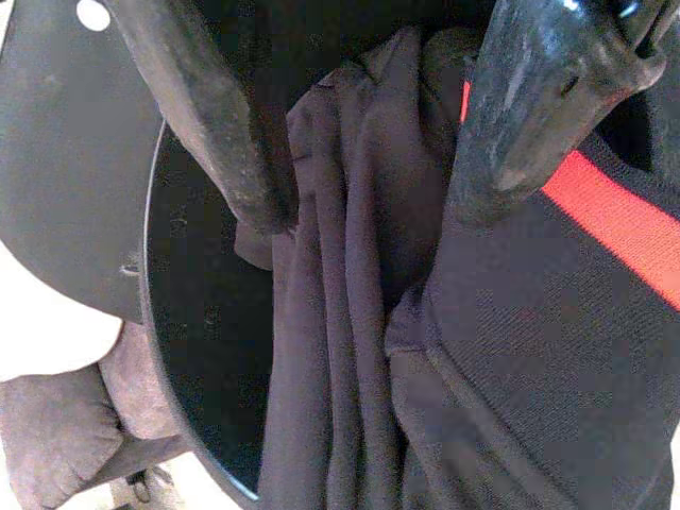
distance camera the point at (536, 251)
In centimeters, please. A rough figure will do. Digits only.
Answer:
11
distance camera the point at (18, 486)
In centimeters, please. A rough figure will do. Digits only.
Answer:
74
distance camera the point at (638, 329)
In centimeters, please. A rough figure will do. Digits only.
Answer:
10
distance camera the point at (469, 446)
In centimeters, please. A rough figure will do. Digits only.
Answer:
11
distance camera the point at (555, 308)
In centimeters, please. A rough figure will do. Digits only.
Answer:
11
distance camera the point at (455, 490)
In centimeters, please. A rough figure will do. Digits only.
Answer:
11
